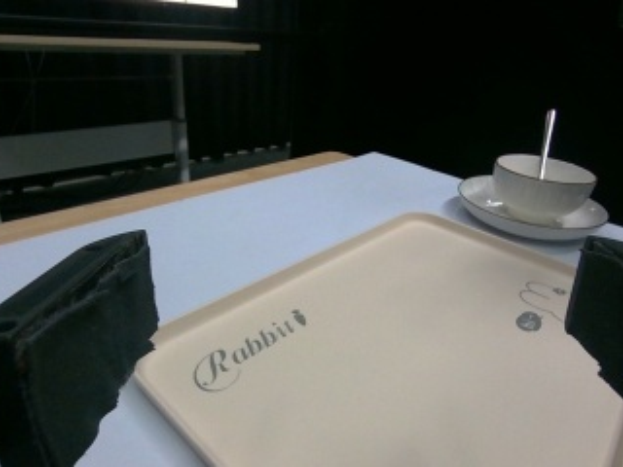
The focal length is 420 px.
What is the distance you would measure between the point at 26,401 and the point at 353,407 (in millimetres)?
227

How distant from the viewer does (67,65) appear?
1.836 m

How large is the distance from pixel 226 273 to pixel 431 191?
1.188 ft

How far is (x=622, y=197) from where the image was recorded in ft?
2.401

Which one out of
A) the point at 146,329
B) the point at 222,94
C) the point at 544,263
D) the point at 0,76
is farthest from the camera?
the point at 222,94

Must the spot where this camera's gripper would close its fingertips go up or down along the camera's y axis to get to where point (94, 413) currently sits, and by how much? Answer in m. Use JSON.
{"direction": "down", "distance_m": 0.022}

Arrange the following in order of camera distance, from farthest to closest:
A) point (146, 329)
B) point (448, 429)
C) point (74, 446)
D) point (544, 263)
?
point (544, 263)
point (448, 429)
point (146, 329)
point (74, 446)

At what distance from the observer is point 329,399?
0.261 m

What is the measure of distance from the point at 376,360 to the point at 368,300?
0.073 m

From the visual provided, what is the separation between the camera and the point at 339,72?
4.543ft

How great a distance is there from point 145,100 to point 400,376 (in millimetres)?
2184

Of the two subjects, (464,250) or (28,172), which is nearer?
(464,250)

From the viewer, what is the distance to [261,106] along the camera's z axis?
2.712m

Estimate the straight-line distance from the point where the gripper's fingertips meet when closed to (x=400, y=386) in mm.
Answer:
192

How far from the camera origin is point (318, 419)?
0.813 feet

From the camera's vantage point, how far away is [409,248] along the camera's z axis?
452mm

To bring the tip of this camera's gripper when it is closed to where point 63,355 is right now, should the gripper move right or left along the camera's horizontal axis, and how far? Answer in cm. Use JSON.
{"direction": "left", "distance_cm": 4.9}

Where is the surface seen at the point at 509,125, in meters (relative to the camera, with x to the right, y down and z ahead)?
(0.421, -0.230, 0.888)

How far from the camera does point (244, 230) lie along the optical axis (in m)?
0.466

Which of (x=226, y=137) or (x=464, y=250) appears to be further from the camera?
(x=226, y=137)

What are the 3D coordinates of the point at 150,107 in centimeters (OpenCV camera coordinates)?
(-81.4, -63.8, 216.0)

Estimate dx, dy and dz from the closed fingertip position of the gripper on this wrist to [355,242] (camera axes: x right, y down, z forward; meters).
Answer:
(0.034, 0.002, 0.328)

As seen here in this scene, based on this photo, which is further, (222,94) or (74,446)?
(222,94)

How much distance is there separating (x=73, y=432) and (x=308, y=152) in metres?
1.644

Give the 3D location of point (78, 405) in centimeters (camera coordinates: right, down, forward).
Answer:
(-3.6, 2.7, 6.5)

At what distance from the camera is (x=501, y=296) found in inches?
14.91

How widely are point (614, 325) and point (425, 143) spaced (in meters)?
1.085
